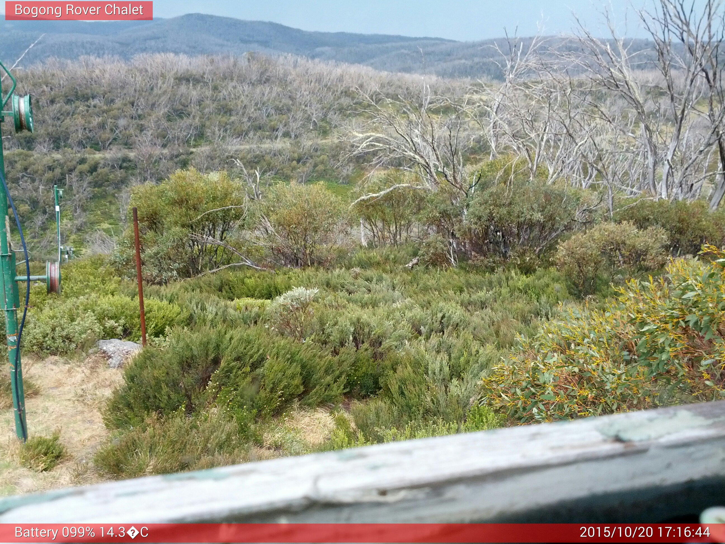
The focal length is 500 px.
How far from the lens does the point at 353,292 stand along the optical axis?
879 cm

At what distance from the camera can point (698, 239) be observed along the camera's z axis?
8.97 m

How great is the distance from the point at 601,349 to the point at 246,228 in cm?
967

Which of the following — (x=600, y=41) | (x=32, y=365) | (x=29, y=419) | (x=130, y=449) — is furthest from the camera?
(x=600, y=41)

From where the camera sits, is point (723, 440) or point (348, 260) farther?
point (348, 260)

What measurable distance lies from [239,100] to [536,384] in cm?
5207

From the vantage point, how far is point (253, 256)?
11.8 meters

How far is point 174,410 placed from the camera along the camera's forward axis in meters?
4.18

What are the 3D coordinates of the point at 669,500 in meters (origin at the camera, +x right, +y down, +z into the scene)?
(0.38, 0.28, 0.61)

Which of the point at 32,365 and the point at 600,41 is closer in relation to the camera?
the point at 32,365

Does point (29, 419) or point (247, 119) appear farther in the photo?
point (247, 119)

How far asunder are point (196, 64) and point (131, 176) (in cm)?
2435

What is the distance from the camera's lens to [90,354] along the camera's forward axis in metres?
5.70

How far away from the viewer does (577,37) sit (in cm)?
1016

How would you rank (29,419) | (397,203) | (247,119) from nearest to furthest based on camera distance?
(29,419)
(397,203)
(247,119)

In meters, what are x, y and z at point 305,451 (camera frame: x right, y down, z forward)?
(-0.41, 1.29, 3.60)

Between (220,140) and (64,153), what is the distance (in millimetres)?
12204

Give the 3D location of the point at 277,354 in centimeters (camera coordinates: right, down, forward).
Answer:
(-83, 81, 491)

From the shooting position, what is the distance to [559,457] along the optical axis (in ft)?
1.88

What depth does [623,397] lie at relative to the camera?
116 inches

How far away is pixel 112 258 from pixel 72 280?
10.5 feet

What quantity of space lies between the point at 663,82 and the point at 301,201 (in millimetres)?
23354

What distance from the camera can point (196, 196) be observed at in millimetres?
11461
